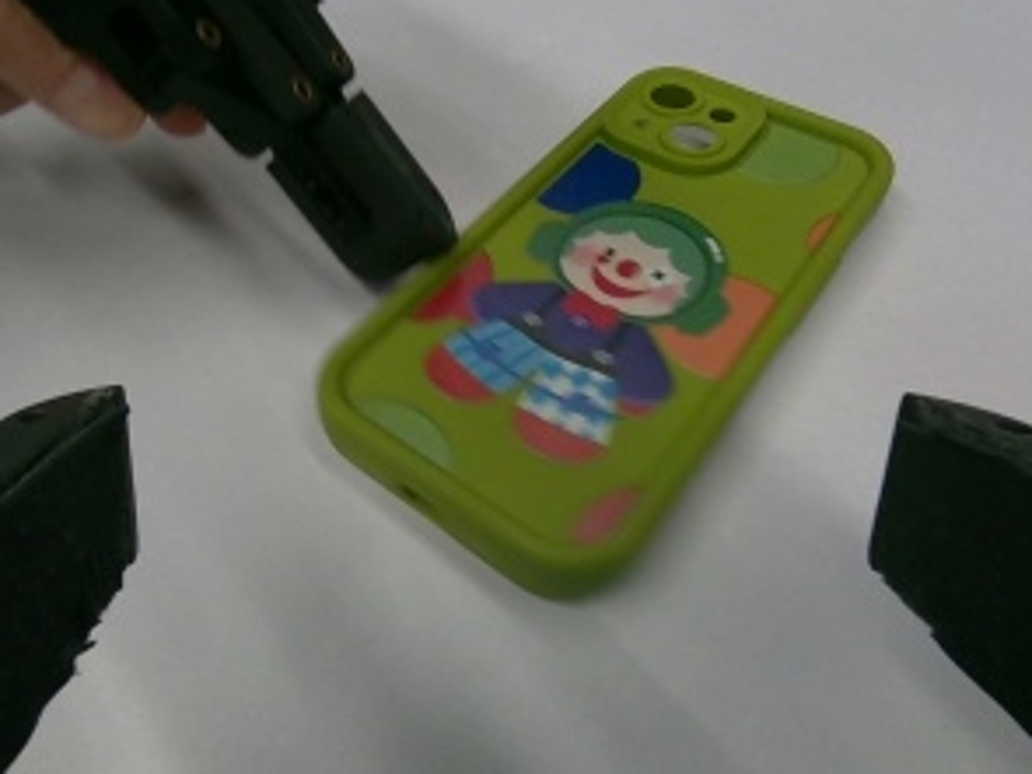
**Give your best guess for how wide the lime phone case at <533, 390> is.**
Just about 7.4 centimeters.

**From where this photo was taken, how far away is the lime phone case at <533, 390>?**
About 15.8 centimeters.

